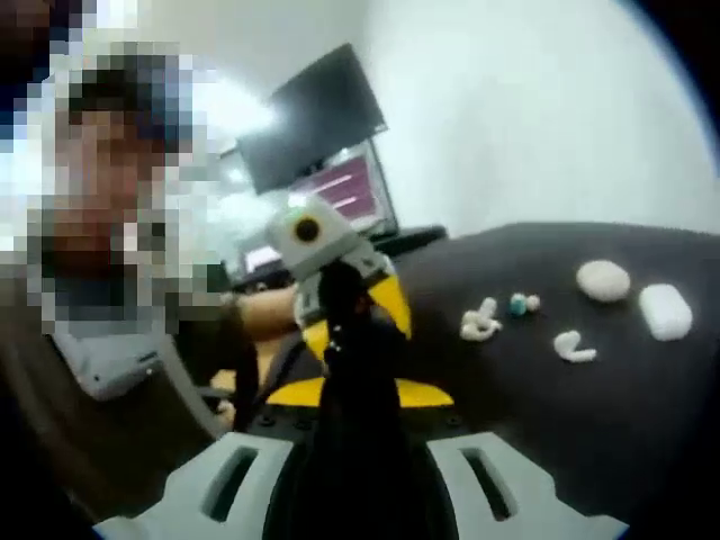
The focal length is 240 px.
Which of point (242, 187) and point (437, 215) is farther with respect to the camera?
point (242, 187)

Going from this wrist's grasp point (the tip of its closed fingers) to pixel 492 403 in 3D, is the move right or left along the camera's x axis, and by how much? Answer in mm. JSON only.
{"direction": "right", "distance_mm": 60}

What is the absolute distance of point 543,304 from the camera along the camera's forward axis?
6.73 inches

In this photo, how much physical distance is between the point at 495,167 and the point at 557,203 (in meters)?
0.289

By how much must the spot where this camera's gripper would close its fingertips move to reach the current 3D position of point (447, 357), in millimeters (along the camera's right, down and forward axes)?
(53, 8, 33)

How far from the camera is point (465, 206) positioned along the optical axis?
1.017m

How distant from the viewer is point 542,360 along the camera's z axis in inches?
4.38

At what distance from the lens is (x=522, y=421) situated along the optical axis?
79 mm

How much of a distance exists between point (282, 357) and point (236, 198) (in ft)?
9.466

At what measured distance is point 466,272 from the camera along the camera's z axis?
342 millimetres

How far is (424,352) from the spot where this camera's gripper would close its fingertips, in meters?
0.064

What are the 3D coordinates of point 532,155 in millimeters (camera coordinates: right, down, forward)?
(495, -333, 492)

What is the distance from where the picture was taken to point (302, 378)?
18.8 centimetres

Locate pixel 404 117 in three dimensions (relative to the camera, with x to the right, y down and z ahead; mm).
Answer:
(265, -925, 1200)

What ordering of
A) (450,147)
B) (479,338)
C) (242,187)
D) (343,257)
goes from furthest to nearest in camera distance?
(242,187)
(450,147)
(343,257)
(479,338)

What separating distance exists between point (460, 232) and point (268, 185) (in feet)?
3.137

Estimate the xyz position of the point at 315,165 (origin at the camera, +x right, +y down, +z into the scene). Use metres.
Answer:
(-0.171, -0.406, 0.844)

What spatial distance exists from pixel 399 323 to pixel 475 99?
0.869m

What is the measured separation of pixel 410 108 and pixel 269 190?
2.881 ft

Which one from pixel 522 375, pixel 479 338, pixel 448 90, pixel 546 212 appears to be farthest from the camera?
pixel 448 90

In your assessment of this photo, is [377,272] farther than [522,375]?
Yes

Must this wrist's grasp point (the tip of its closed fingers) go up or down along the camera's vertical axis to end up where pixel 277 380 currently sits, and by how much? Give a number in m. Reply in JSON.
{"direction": "down", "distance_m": 0.044}

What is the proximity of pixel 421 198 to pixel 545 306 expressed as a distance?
1.452 meters

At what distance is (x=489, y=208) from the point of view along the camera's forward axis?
0.828m

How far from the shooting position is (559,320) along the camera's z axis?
0.455ft

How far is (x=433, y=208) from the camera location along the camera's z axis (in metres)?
1.379

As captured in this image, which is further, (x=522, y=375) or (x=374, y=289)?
(x=374, y=289)
